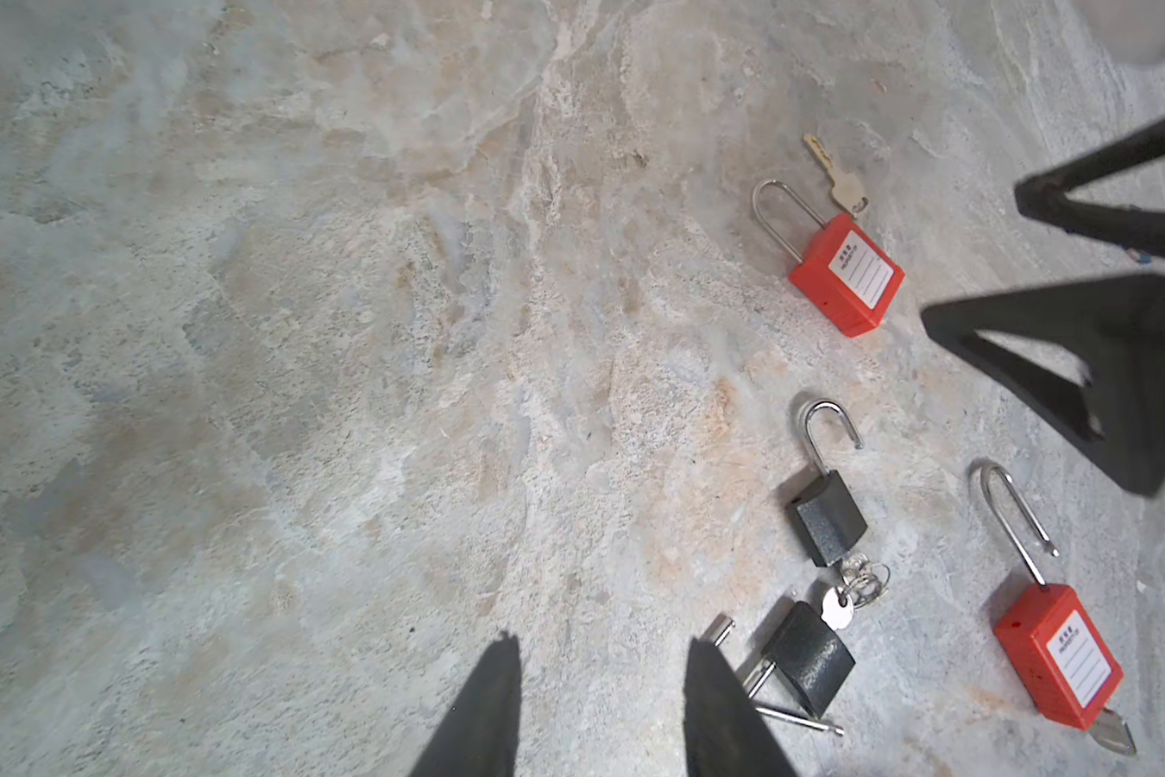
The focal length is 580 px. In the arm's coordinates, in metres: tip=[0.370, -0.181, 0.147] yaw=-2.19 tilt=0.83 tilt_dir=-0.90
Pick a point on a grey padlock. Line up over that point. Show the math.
Grey padlock: pixel (829, 521)
Where the gripper would land: (488, 600)
Offset right in the picture: about 0.148 m
Offset up in the picture: about 0.027 m
Picture right, in the arm's axes = (cos(yaw), sin(yaw)) = (cos(-2.19), sin(-2.19)) = (-0.580, -0.814)
Picture up, in the arm's axes = (-sin(yaw), cos(yaw)) = (0.814, -0.580)
Move = offset right * picture right + offset up * picture up = 0.148 * (-0.580, -0.814) + 0.027 * (0.814, -0.580) = (-0.064, -0.136) m
Target = tip + move = (0.370, -0.181) + (-0.064, -0.136) = (0.306, -0.317) m
Length of the move = sqrt((-0.064)^2 + (-0.136)^2) = 0.150 m
Lined up before the move (within 0.02 m)? 0.150 >= 0.02, so no
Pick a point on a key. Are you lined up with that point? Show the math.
Key: pixel (846, 183)
Where the gripper would land: (488, 600)
Offset right in the picture: about 0.189 m
Offset up in the picture: about 0.197 m
Picture right, in the arm's axes = (cos(yaw), sin(yaw)) = (cos(-2.19), sin(-2.19)) = (-0.580, -0.814)
Picture up, in the arm's axes = (-sin(yaw), cos(yaw)) = (0.814, -0.580)
Move = offset right * picture right + offset up * picture up = 0.189 * (-0.580, -0.814) + 0.197 * (0.814, -0.580) = (0.051, -0.268) m
Target = tip + move = (0.370, -0.181) + (0.051, -0.268) = (0.421, -0.449) m
Length of the move = sqrt(0.051^2 + (-0.268)^2) = 0.273 m
Lined up (within 0.02 m)? 0.273 >= 0.02, so no
